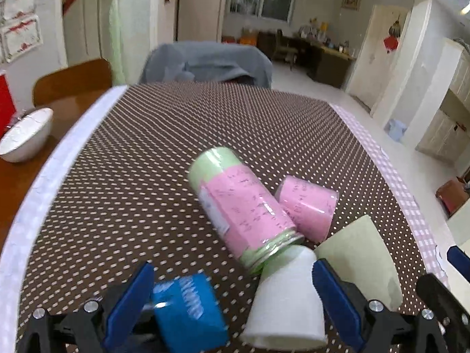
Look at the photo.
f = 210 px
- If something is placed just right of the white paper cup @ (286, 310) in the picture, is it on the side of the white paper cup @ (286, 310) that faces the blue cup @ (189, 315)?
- no
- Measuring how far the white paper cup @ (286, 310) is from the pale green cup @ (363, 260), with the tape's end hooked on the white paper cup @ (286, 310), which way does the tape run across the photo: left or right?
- right
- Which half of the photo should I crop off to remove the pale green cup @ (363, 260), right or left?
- right
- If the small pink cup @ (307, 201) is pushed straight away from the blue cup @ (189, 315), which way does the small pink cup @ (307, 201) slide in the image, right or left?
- right
